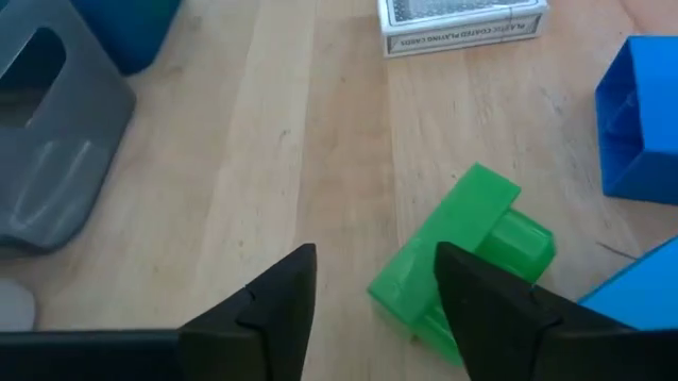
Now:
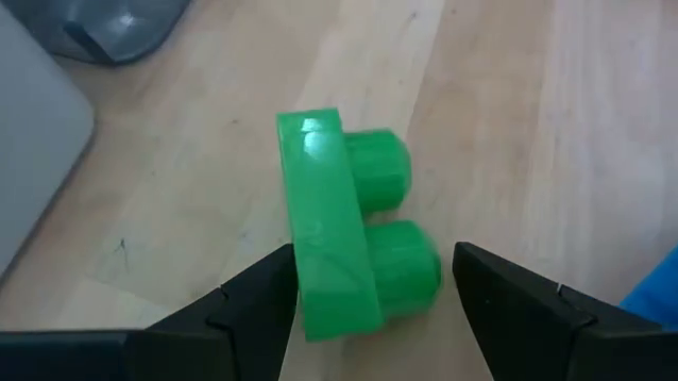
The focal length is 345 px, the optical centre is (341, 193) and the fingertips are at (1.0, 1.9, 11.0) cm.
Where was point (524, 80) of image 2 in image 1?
[378, 159]
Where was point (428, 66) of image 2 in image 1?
[302, 170]
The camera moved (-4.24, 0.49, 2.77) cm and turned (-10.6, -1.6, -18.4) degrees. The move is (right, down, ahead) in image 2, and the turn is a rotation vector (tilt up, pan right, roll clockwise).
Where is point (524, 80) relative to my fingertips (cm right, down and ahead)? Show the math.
In image 1: (378, 159)
Lens distortion: small
Corrected for the turn = (378, 159) rotated by (10.6, 1.6, 18.4) degrees = (409, 109)
Disparity in x = 409 - 524 = -115 px
Pixels from centre = 409 - 341 = 68 px
Depth = (focal length * move right - pixels from centre * move ahead) / disparity = (345 * (-4.24) - 68 * 2.77) / (-115) = (-1462.8 - 188.36) / (-115) = -1651.16 / (-115) = 14.4 cm
Right of the camera = (x - centre x) * depth / focal length = (524 - 341) * 14.4 / 345 = 7.6 cm
Down from the camera = (y - centre y) * depth / focal length = (80 - 193) * 14.4 / 345 = -4.7 cm
From the fingertips = (right, down, depth) - fingertips = (7.6, -4.7, 14.4) - (1.0, 1.9, 11.0) = (6.6, -6.6, 3.4) cm
Would closing now pinch that exact spot? no
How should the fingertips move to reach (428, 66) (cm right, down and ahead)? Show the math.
In image 1: (302, 170)
Lens distortion: small
Corrected for the turn = (302, 170) rotated by (10.6, 1.6, 18.4) degrees = (330, 95)
Disparity in x = 330 - 428 = -98 px
Pixels from centre = 330 - 341 = -11 px
Depth = (focal length * move right - pixels from centre * move ahead) / disparity = (345 * (-4.24) - (-11) * 2.77) / (-98) = (-1462.8 - (-30.47)) / (-98) = -1432.33 / (-98) = 14.6 cm
Right of the camera = (x - centre x) * depth / focal length = (428 - 341) * 14.6 / 345 = 3.7 cm
Down from the camera = (y - centre y) * depth / focal length = (66 - 193) * 14.6 / 345 = -5.4 cm
From the fingertips = (right, down, depth) - fingertips = (3.7, -5.4, 14.6) - (1.0, 1.9, 11.0) = (2.7, -7.3, 3.6) cm
Would closing now pinch that exact spot? no
